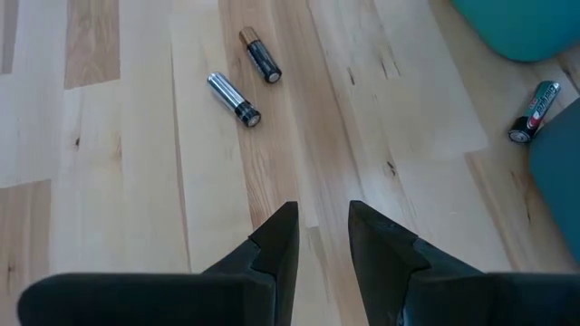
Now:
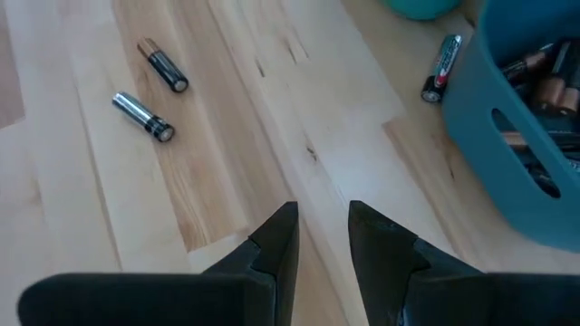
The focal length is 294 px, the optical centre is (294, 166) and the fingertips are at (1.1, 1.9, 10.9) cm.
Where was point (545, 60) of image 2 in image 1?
out of view
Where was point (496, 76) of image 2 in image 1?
out of view
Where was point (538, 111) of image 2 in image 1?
out of view
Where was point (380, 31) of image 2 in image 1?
[473, 64]
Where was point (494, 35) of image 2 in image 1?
out of view
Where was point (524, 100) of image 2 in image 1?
out of view
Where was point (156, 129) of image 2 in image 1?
[246, 113]
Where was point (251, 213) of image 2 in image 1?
[323, 213]
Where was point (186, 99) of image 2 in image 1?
[276, 90]
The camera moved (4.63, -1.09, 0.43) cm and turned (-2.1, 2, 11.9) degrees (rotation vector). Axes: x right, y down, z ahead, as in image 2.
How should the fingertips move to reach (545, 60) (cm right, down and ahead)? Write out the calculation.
Same point in image 1: out of view, so can't triangulate
Depth by eye ≈ 19.2 cm
Right of the camera ≈ 16.6 cm
Down from the camera ≈ -7.0 cm
From the fingertips = (right, down, depth) − fingertips = (16.6, -7.0, 19.2) − (1.1, 1.9, 10.9) = (15.5, -8.9, 8.3) cm
Between the fingers? no
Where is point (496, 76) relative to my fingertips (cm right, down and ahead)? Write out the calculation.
Same point in image 1: out of view, so can't triangulate
Depth by eye ≈ 12.2 cm
Right of the camera = (x − centre x) × depth ÷ focal length = (496 − 294) × 12.2 ÷ 294 = 8.4 cm
Down from the camera = (y − centre y) × depth ÷ focal length = (76 − 166) × 12.2 ÷ 294 = -3.7 cm
From the fingertips = (right, down, depth) − fingertips = (8.4, -3.7, 12.2) − (1.1, 1.9, 10.9) = (7.3, -5.6, 1.3) cm
Between the fingers? no
